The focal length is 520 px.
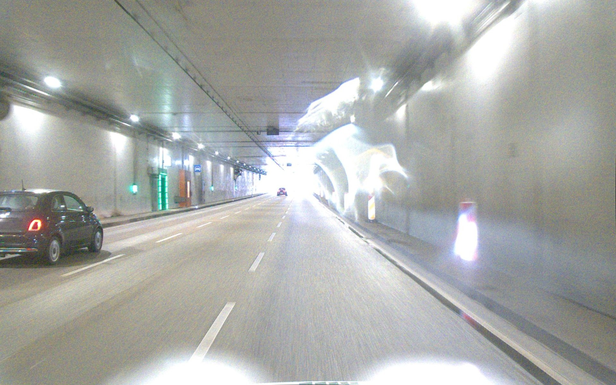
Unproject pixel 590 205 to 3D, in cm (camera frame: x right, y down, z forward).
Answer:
(338, 18, 630)

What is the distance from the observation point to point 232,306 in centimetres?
693

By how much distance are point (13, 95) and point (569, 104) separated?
16.1 meters

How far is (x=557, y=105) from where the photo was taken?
7066 millimetres

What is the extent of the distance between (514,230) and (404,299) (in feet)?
8.15

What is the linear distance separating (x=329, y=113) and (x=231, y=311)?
2026 cm

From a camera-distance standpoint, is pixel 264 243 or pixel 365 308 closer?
pixel 365 308

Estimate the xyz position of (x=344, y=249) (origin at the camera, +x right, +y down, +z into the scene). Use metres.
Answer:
(0.81, 1.49, 13.49)

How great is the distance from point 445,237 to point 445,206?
72cm

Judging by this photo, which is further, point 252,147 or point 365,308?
point 252,147

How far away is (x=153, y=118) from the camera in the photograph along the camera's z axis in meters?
27.2

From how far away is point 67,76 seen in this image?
16949 millimetres

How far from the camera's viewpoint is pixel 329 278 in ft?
29.9

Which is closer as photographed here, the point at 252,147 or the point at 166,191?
the point at 166,191

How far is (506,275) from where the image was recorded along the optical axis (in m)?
8.50

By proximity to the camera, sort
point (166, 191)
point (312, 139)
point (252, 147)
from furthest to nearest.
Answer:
1. point (252, 147)
2. point (312, 139)
3. point (166, 191)

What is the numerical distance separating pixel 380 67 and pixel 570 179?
10273 millimetres

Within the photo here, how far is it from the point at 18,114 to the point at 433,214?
1327cm

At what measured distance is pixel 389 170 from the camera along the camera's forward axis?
67.8 ft

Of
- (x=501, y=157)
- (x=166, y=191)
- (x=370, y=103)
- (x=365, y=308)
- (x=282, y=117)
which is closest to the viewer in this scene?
(x=365, y=308)

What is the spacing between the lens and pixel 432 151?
1384 cm

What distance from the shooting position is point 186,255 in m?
12.1

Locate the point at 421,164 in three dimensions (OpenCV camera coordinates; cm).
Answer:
(316, -70, 1513)
